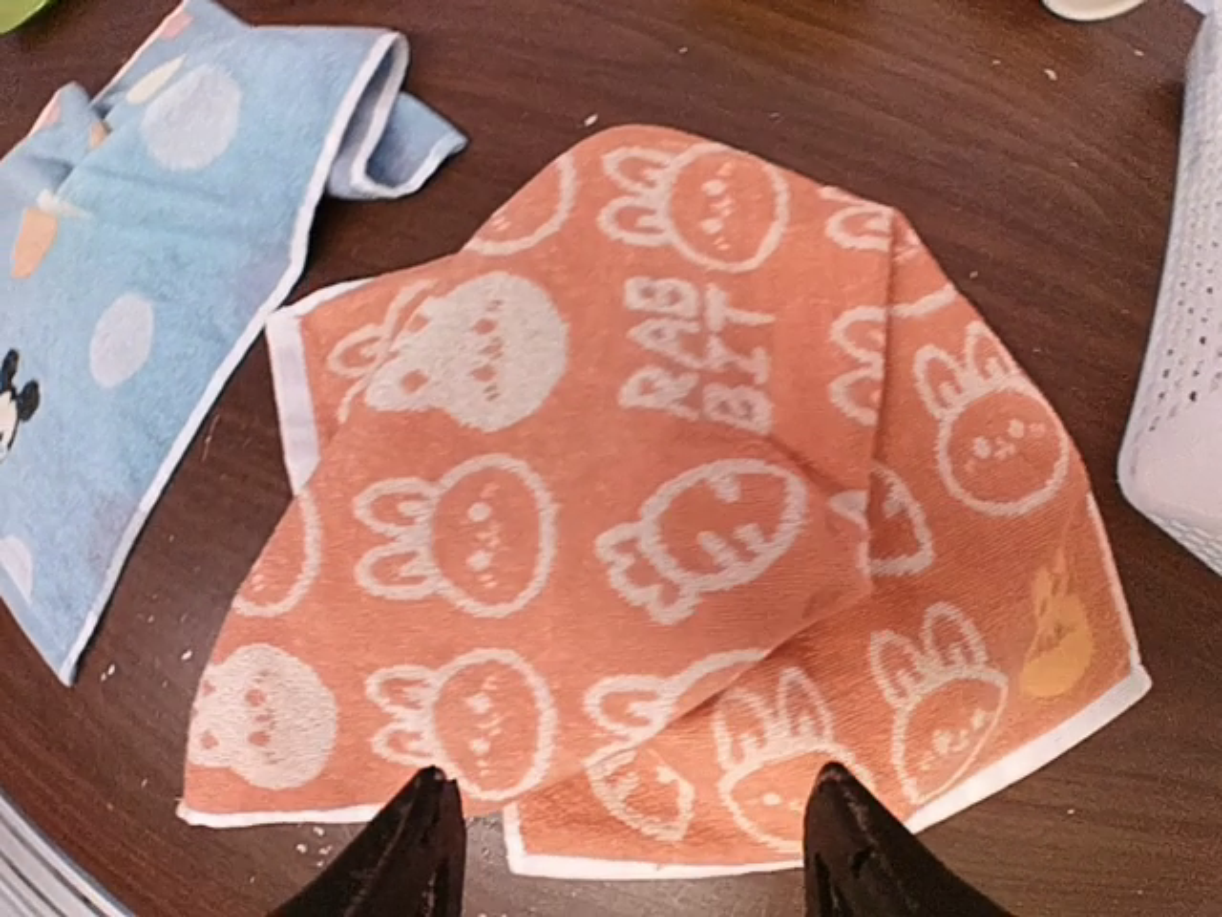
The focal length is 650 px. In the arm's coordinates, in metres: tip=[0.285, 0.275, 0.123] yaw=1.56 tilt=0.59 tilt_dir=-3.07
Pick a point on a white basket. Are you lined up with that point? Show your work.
White basket: pixel (1173, 438)
Where the gripper would land: (646, 702)
Gap right in the image ~ 0.172 m
Gap up in the image ~ 0.067 m
Image right, in the arm's axes = (cos(yaw), sin(yaw)) = (cos(1.56), sin(1.56)) = (0.011, 1.000)
Image up, in the arm's axes = (-sin(yaw), cos(yaw)) = (-1.000, 0.011)
Move = gap right * image right + gap up * image up = 0.172 * (0.011, 1.000) + 0.067 * (-1.000, 0.011) = (-0.065, 0.173) m
Target = tip + move = (0.285, 0.275) + (-0.065, 0.173) = (0.220, 0.448) m
Length of the move = sqrt((-0.065)**2 + 0.173**2) = 0.185 m
Lined up (within 0.02 m)? 0.185 >= 0.02, so no
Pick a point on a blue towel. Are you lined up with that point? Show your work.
Blue towel: pixel (159, 199)
Where the gripper would land: (646, 702)
Gap right in the image ~ -0.187 m
Gap up in the image ~ 0.175 m
Image right, in the arm's axes = (cos(yaw), sin(yaw)) = (cos(1.56), sin(1.56)) = (0.011, 1.000)
Image up, in the arm's axes = (-sin(yaw), cos(yaw)) = (-1.000, 0.011)
Move = gap right * image right + gap up * image up = -0.187 * (0.011, 1.000) + 0.175 * (-1.000, 0.011) = (-0.177, -0.185) m
Target = tip + move = (0.285, 0.275) + (-0.177, -0.185) = (0.108, 0.090) m
Length of the move = sqrt((-0.177)**2 + (-0.185)**2) = 0.256 m
Lined up (within 0.02 m)? 0.256 >= 0.02, so no
